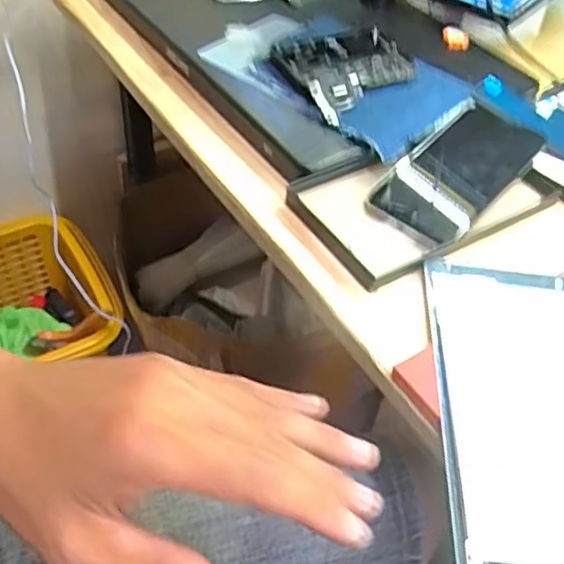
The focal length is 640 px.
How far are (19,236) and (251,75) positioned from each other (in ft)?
1.658

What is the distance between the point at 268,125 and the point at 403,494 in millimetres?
279

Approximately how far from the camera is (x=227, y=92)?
1.657 feet

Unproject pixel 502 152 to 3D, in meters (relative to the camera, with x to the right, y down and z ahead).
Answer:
(0.157, -0.092, 0.458)

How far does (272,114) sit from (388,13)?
19.4 cm

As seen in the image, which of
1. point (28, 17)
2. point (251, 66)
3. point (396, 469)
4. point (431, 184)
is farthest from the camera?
point (431, 184)

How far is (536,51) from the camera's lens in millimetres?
632

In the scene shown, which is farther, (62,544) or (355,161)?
(355,161)

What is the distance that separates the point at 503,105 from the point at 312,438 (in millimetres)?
364

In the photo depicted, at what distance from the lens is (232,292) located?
95.2cm

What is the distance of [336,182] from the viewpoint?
0.458m

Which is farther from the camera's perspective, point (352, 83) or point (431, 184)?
point (431, 184)

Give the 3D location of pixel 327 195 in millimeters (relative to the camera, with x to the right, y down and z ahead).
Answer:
(32, -61, 456)

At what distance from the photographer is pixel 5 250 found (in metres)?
0.868

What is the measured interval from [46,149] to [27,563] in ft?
1.993

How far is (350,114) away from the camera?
480mm

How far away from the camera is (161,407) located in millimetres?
228

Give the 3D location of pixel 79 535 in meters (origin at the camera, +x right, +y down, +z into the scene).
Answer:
(-0.069, 0.086, 0.225)

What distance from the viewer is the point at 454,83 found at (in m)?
0.501

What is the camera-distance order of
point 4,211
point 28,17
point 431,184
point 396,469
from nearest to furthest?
point 396,469 → point 28,17 → point 431,184 → point 4,211

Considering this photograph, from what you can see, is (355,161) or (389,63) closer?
(355,161)

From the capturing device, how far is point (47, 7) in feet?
2.040

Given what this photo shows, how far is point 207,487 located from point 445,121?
0.354 metres
